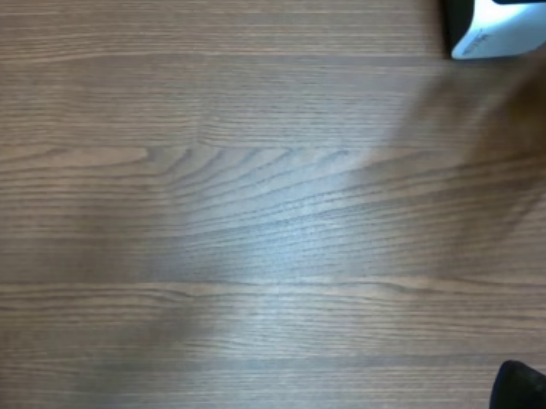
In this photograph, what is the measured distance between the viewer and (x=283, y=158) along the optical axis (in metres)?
0.443

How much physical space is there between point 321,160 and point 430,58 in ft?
0.491

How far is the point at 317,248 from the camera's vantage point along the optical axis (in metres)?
0.439

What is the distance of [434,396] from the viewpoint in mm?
441

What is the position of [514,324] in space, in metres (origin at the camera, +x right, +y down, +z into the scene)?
(0.228, 0.114, 0.459)

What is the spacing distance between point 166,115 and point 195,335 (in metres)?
0.202

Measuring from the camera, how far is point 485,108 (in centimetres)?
47.8

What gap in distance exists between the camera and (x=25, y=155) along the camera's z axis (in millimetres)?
408

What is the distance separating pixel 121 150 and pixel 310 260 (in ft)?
0.655

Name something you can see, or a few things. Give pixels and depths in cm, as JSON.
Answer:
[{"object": "white box", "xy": [508, 10], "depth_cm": 42.1}]

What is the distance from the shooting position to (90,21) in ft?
1.411

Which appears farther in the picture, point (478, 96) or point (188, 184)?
point (478, 96)

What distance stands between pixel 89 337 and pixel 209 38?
29.5 cm

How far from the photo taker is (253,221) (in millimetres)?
433

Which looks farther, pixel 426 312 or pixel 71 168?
pixel 426 312

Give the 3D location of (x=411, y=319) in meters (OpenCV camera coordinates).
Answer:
(0.128, 0.108, 0.445)

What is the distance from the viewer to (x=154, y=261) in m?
0.415

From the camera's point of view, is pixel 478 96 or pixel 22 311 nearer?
pixel 22 311
